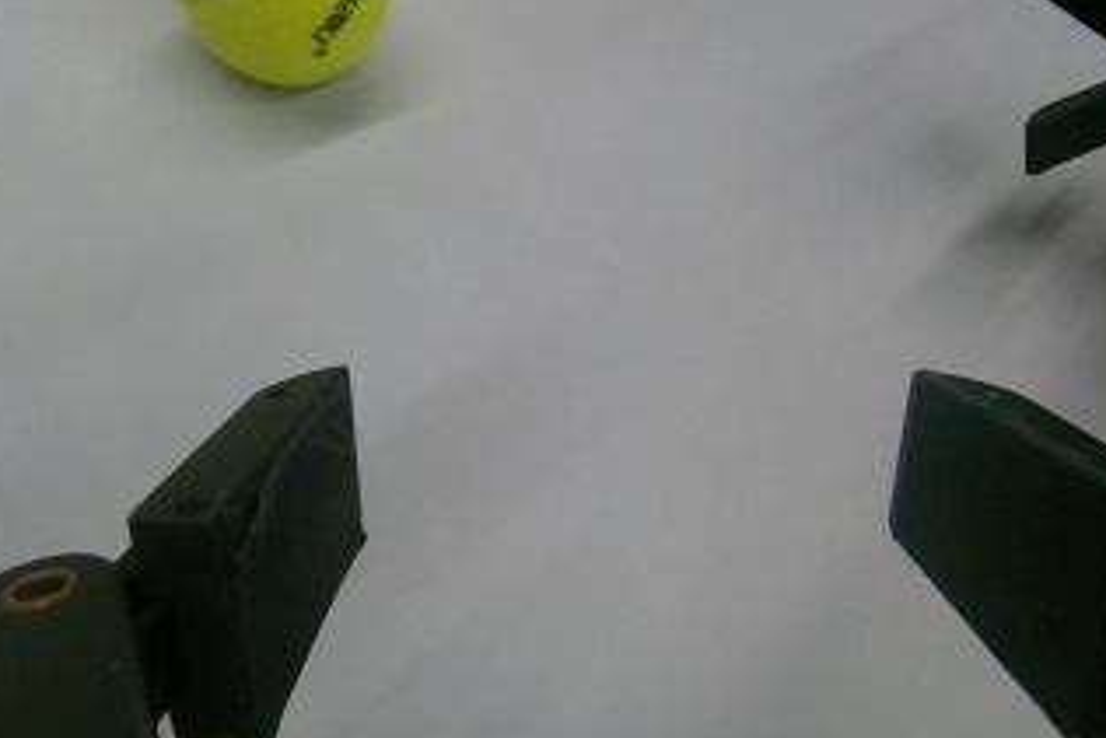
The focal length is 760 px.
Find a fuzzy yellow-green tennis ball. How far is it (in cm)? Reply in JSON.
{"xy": [288, 33], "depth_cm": 21.9}
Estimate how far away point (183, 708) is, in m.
0.069
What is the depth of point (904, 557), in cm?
23.0
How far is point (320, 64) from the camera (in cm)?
23.3
